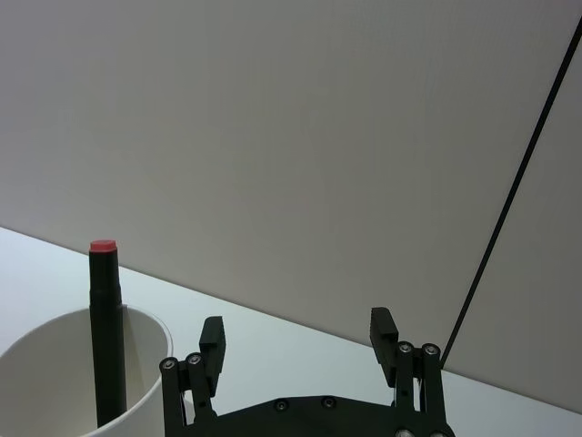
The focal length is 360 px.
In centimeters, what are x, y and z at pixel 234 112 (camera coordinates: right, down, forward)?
(-4.5, -8.8, 29.5)

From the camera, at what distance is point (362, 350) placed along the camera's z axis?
0.347 metres

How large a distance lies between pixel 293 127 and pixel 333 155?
0.125ft

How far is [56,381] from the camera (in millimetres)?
213

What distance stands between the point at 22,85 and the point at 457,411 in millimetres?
521

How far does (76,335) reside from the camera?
216 mm

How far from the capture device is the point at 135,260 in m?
0.430

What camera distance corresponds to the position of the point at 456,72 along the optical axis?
225mm

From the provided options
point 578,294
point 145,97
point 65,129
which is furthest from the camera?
point 65,129

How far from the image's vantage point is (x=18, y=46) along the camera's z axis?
1.134 ft

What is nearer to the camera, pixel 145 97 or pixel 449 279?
pixel 449 279

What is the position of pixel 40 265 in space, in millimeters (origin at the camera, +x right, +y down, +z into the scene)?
(-304, 57, 435)

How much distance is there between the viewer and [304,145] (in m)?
0.285

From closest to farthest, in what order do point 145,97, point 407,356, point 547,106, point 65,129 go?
point 407,356, point 547,106, point 145,97, point 65,129

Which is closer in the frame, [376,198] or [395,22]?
[395,22]

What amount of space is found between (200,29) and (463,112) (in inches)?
7.92

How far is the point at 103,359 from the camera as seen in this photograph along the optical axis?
0.209 meters

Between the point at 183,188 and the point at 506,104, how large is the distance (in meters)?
0.275

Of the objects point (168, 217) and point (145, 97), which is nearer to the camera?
point (145, 97)

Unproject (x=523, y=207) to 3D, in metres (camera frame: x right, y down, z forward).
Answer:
(0.163, -0.008, 0.246)

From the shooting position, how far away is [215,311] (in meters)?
0.391

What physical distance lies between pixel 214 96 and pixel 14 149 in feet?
0.948

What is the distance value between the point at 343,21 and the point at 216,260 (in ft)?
0.831
